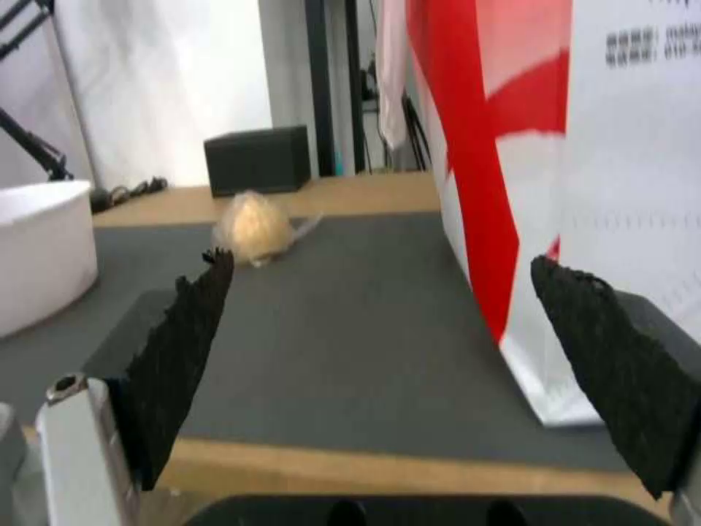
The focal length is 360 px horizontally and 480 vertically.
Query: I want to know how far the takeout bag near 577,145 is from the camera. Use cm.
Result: 19 cm.
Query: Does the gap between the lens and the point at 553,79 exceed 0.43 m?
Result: No.
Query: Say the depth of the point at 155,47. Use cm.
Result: 86 cm.
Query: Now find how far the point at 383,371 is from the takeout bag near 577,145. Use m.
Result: 0.17 m.
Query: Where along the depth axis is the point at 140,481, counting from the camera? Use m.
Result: 0.08 m.
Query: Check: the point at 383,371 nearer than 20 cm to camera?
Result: No.
